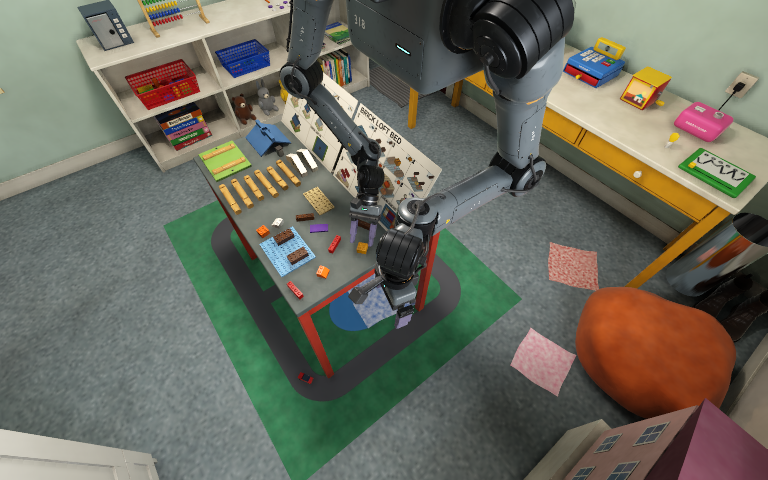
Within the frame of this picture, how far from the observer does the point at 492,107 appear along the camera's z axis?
271.9cm

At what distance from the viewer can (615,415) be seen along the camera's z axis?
159.8cm

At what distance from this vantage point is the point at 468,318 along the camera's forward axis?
1.866 m

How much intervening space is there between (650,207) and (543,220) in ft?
1.986

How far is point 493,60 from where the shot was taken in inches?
19.02

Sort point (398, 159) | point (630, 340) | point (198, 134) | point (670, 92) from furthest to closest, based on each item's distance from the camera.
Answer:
point (198, 134) → point (670, 92) → point (630, 340) → point (398, 159)

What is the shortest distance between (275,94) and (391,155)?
2.172 m

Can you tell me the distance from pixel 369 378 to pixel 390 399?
0.136 meters

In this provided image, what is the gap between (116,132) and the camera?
250.6 cm

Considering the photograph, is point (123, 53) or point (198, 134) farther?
point (198, 134)

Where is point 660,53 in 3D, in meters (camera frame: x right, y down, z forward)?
(1.345, -0.907, 1.721)

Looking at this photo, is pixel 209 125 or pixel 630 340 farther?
pixel 209 125

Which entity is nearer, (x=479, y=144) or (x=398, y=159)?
(x=398, y=159)

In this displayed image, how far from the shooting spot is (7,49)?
192.3 cm

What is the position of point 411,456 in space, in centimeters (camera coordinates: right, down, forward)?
(11.7, 92.1, 150.5)

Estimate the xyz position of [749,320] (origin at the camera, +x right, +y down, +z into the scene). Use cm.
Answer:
(182.4, 40.2, 176.6)

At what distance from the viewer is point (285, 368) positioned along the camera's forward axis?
1.716 metres

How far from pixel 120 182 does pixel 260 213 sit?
1809 mm

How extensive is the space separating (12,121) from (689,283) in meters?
3.982

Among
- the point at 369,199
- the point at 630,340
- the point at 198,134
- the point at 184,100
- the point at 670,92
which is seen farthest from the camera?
the point at 198,134

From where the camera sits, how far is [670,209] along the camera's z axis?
6.703 feet

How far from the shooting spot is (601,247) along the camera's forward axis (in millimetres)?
2132

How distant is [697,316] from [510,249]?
2.903 feet
